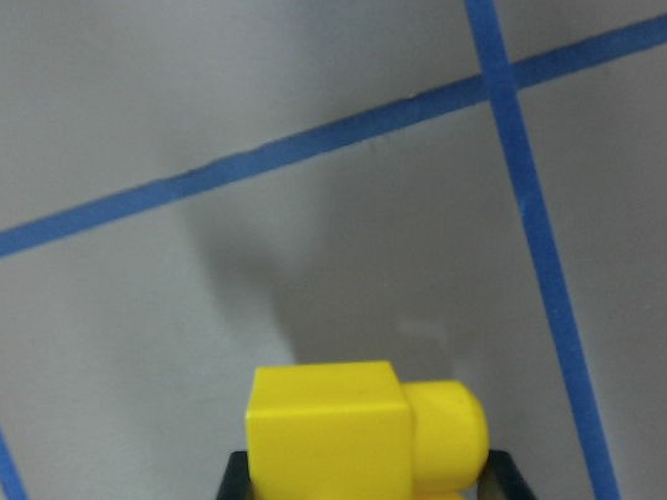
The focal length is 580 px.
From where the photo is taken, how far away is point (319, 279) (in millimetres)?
227

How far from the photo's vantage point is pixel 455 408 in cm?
13.7

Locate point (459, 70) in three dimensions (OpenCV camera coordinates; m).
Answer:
(0.047, -0.066, 0.217)

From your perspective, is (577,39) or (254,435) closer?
(254,435)

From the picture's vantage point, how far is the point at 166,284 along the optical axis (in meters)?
0.230

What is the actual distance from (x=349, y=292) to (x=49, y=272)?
12.1 centimetres

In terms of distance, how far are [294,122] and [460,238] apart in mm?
77

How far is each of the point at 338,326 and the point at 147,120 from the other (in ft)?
0.356

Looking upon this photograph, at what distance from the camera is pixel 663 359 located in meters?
0.226

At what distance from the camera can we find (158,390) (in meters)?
0.235

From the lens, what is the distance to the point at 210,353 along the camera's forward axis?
9.14 inches

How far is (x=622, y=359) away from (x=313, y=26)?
17.5 centimetres

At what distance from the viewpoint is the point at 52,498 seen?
24.1 cm

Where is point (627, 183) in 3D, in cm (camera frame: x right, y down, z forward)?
(11.1, -2.5, 21.9)

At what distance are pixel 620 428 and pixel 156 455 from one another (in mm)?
189

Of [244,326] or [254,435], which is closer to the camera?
[254,435]

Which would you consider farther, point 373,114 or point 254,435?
point 373,114

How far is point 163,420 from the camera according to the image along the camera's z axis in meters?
0.236

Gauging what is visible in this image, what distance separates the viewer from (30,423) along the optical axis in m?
0.238

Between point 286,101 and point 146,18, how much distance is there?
6.1 centimetres

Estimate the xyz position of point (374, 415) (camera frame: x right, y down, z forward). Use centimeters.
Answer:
(0.9, 3.7, 12.8)
